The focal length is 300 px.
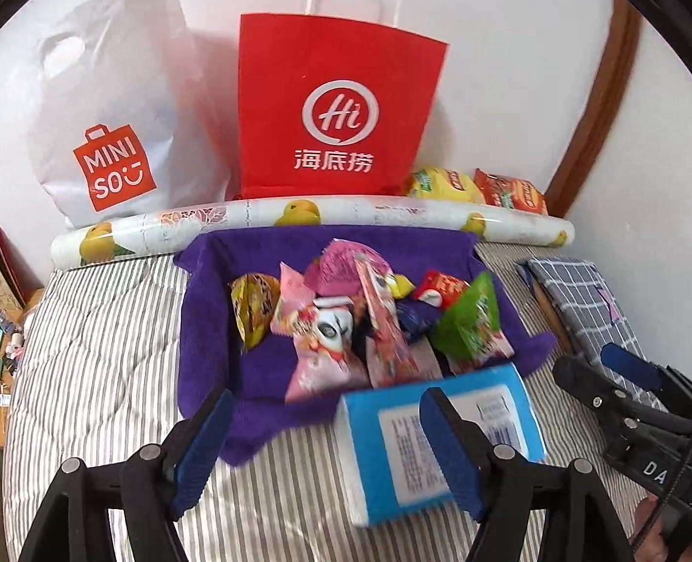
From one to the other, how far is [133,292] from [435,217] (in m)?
0.38

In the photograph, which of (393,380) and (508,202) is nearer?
(393,380)

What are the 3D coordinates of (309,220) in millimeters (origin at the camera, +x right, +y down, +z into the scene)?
(-40, -69, 334)

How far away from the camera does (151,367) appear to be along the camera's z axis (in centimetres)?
22.6

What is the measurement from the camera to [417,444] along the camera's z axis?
0.549ft

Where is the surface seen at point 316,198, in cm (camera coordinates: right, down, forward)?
(-3.3, -9.6, 33.9)

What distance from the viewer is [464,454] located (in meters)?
0.07

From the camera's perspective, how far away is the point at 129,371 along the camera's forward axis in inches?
8.55

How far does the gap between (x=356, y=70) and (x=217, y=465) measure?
392mm

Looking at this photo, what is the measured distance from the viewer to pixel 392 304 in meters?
0.25

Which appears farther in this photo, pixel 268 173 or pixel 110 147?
pixel 268 173

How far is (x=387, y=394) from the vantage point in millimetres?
190

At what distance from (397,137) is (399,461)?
0.34 meters

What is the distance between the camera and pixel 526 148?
0.52 meters

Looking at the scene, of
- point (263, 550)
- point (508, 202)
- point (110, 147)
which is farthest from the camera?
point (508, 202)

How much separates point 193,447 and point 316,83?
1.080 feet

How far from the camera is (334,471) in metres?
0.20

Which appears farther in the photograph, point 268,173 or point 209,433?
point 268,173

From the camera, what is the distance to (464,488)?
0.208 feet

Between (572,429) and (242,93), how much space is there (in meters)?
0.52

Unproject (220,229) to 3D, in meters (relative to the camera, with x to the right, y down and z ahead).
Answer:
(-0.136, -0.059, 0.308)

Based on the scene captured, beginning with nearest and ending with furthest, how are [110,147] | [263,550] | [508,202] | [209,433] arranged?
[209,433] → [263,550] → [110,147] → [508,202]

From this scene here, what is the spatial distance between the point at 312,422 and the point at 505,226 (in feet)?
1.32
